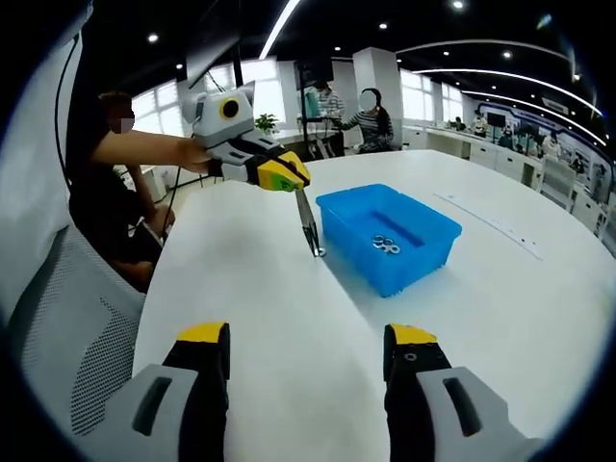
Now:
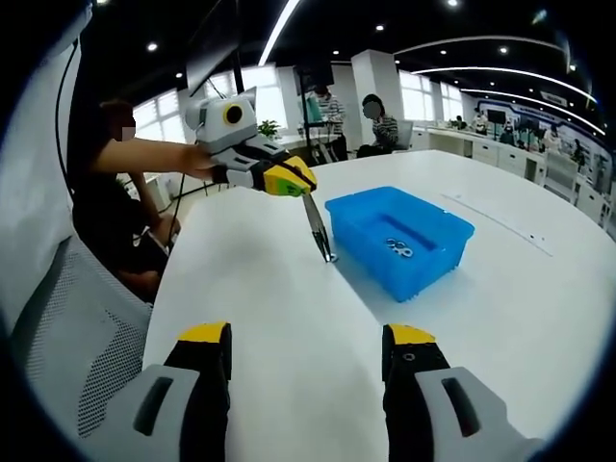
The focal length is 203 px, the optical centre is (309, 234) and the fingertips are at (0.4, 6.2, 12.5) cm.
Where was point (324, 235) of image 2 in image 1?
[314, 230]
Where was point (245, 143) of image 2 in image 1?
[241, 138]
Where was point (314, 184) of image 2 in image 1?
[307, 179]
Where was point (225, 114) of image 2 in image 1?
[222, 108]
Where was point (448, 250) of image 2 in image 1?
[435, 248]
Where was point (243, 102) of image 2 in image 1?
[239, 97]
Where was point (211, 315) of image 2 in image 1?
[204, 307]
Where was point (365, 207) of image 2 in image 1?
[355, 203]
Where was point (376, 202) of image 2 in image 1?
[367, 199]
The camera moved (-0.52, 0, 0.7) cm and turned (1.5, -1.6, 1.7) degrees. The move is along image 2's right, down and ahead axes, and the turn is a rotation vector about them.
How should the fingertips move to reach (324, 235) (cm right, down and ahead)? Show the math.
Same point in image 1: (314, 230)
Lens distortion: small
Corrected for the turn = (314, 230) rotated by (-1.5, 1.6, -1.7) degrees = (320, 235)
Disparity in x = 320 − 324 = -4 px, too small to triangulate
Depth ≈ 22.7 cm
Right of the camera = (x − centre x) × depth / focal length = (324 − 309) × 22.7 / 203 = 1.7 cm
Down from the camera = (y − centre y) × depth / focal length = (235 − 234) × 22.7 / 203 = 0.1 cm
From the fingertips = (right, down, depth) − fingertips = (1.7, 0.1, 22.7) − (0.4, 6.2, 12.5) = (1.3, -6.1, 10.2) cm
Between the fingers? no
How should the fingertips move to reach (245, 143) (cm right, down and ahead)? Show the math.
Same point in image 1: (241, 138)
Lens distortion: too large to triangulate
Depth ≈ 23.7 cm
Right of the camera ≈ -8.3 cm
Down from the camera ≈ -11.9 cm
From the fingertips = (right, down, depth) − fingertips = (-8.3, -11.9, 23.7) − (0.4, 6.2, 12.5) = (-8.7, -18.1, 11.2) cm
Between the fingers? no
